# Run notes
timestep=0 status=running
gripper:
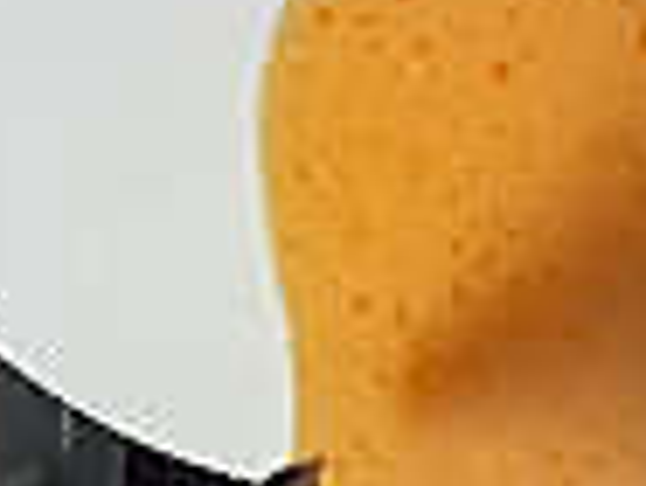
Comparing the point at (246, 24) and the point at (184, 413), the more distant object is the point at (184, 413).
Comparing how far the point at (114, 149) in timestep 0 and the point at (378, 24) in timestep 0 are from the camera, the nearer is the point at (378, 24) in timestep 0.
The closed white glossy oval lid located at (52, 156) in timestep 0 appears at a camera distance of 29.0 centimeters.
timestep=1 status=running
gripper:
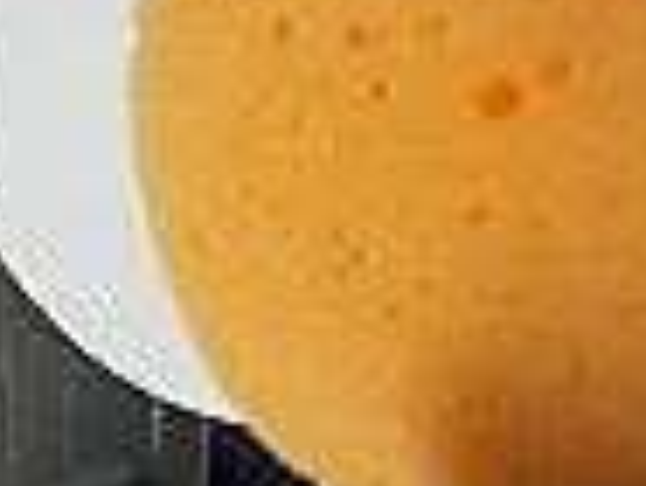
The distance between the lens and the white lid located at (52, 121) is 39.7 centimeters.
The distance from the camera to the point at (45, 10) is 37.6 centimeters.
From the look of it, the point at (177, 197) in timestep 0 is 25.7 centimeters from the camera.
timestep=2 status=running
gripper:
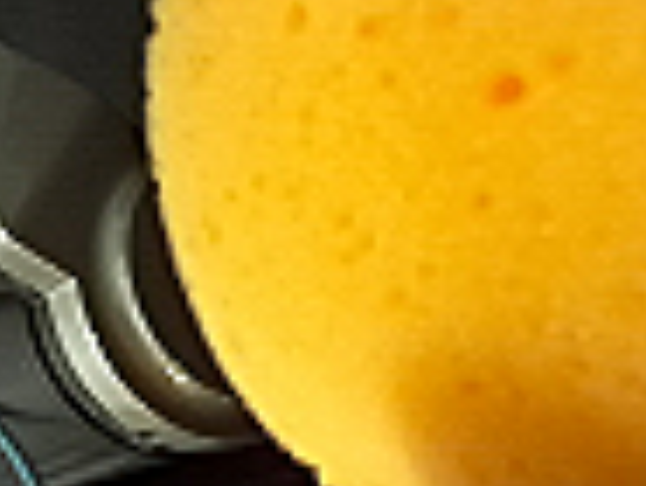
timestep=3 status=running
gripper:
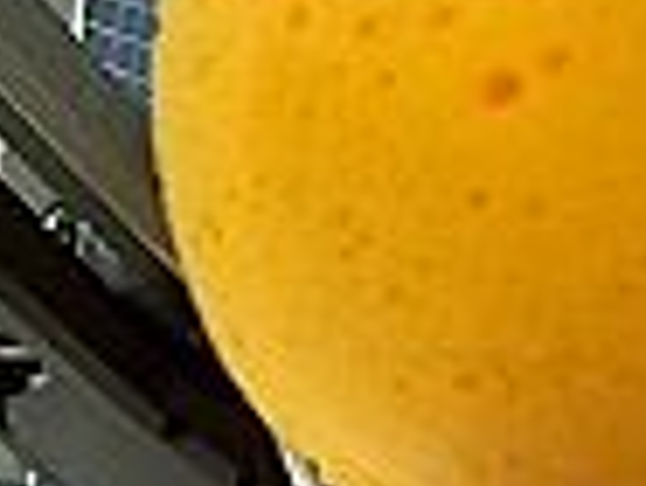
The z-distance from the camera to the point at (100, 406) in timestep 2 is 22.2 centimeters.
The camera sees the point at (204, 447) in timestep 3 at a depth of 22.0 centimeters.
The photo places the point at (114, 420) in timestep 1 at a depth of 102.8 centimeters.
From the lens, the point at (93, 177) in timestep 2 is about 22.7 centimeters away.
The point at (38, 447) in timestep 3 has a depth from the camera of 27.9 centimeters.
